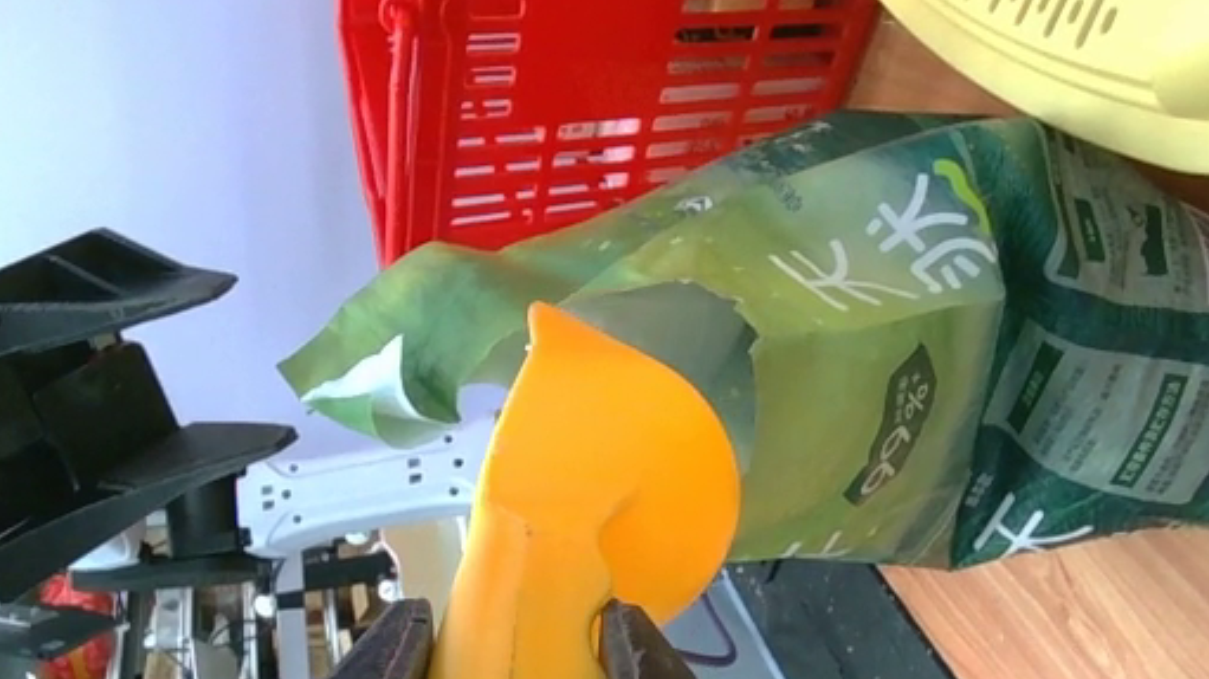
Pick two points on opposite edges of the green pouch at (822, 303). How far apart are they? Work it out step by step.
Actual size ≈ 14.0 cm
Edge pixels: (817, 559), (827, 116)
Size in the image = √((827 − 817)² + (559 − 116)²) = 443 px
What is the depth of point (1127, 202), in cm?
29.3
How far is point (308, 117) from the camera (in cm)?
80.4
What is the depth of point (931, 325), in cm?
26.3
